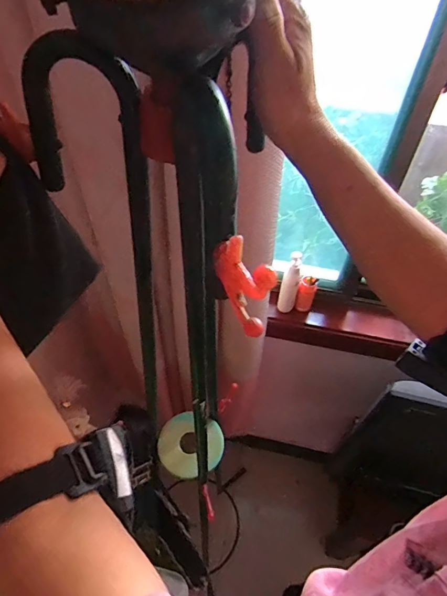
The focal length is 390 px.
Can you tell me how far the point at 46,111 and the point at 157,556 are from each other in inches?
38.33

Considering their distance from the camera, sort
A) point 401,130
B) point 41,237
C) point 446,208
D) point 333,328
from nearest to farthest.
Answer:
point 41,237
point 401,130
point 333,328
point 446,208

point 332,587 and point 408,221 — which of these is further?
point 332,587

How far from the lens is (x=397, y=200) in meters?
0.310

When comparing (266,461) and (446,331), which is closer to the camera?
(446,331)

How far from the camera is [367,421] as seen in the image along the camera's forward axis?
43.15 inches

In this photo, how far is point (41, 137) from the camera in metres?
0.307

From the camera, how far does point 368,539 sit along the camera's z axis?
145.2 centimetres

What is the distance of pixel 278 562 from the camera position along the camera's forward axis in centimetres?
165.1

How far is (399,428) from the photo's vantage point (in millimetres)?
1042

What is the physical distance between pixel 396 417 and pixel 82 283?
944 mm

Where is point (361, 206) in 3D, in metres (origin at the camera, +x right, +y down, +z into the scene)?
(0.109, -0.072, 0.306)

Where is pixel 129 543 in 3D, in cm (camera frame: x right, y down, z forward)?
(-6.0, 15.6, 24.7)

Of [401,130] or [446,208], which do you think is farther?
[446,208]

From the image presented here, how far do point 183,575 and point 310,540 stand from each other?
3.335 feet

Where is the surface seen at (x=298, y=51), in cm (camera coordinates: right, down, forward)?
(4.8, -16.0, 25.1)

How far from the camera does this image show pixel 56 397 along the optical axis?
94.8 cm

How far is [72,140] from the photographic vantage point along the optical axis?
2.113 feet

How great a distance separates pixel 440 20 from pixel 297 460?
1751 mm

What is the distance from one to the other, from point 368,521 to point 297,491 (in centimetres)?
45.3

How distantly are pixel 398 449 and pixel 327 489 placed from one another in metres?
0.880

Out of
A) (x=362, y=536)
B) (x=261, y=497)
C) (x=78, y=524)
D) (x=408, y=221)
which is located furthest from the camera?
(x=261, y=497)

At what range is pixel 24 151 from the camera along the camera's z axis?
31.5cm
